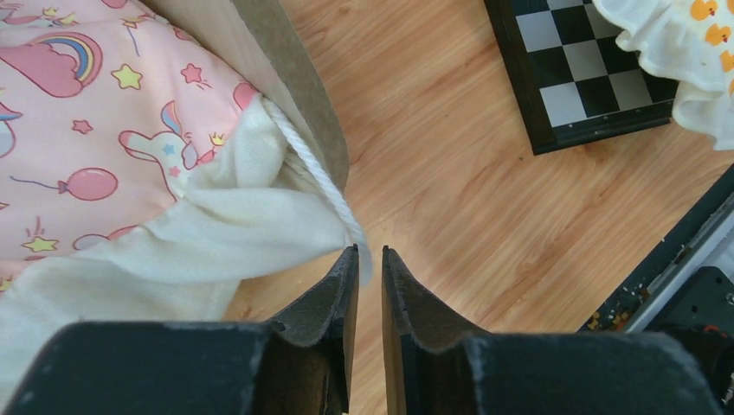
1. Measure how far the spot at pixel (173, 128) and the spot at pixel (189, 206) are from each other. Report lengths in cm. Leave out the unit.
3.9
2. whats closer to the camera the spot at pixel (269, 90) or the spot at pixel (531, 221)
spot at pixel (269, 90)
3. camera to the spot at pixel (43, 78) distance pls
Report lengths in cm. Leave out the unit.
14.7
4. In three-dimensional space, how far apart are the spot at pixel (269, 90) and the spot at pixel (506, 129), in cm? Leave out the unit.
27.3
